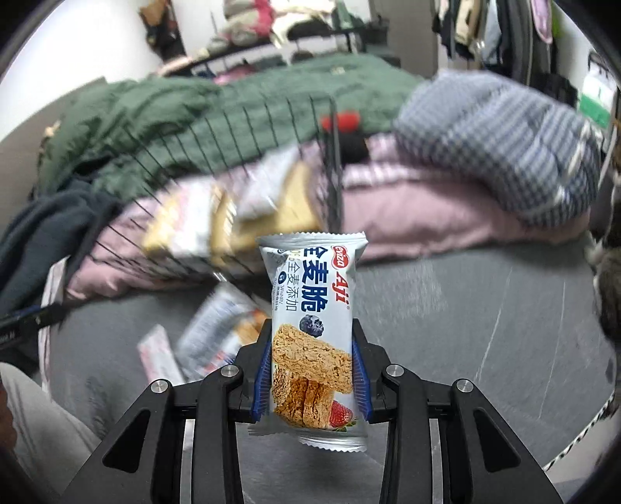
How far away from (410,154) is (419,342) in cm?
27.1

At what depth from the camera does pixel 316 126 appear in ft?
1.296

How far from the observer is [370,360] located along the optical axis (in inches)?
3.33

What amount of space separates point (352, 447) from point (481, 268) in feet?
0.979

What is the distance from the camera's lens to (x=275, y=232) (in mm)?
233

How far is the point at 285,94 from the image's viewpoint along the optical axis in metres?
0.668

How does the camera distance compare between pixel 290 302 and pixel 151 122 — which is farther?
pixel 151 122

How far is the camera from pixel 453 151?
0.265 metres

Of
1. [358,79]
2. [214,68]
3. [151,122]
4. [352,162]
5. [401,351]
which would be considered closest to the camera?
[401,351]

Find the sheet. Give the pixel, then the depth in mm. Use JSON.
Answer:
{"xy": [120, 273], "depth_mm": 319}

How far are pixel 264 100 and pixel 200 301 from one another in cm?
69.9

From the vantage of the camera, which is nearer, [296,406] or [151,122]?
[296,406]

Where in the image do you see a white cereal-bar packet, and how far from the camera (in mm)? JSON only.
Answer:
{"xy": [313, 309], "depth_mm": 101}

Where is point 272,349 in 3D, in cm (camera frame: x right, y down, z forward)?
(-1.6, 3.7, 9.5)

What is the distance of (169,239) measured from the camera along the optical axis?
264mm

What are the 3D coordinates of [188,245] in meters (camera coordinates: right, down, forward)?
(-0.147, -0.017, 0.259)

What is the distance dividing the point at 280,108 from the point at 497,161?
1.815 feet

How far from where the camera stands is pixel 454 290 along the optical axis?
263mm

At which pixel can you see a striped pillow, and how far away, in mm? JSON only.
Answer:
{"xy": [500, 143], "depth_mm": 220}

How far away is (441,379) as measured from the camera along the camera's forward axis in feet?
0.671
